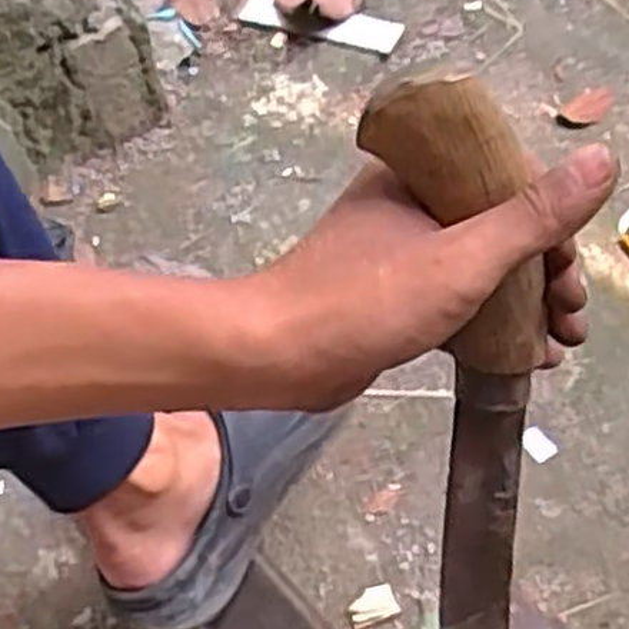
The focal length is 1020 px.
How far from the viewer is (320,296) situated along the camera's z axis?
325mm

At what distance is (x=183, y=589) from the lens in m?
0.67

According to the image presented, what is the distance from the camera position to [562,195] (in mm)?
317

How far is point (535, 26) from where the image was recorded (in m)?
1.29

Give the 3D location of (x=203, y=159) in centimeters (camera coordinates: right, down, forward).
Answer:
(-12.9, -18.0, 116.3)

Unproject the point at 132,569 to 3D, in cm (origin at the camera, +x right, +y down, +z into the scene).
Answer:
(-12.0, 16.7, 66.5)

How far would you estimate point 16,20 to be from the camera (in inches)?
39.72

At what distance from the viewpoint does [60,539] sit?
86.6 cm

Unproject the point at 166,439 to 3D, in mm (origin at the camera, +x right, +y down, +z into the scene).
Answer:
(-95, 79, 642)

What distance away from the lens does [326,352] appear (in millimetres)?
323

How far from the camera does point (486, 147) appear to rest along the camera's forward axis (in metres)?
0.32

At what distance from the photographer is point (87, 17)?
106.4 centimetres
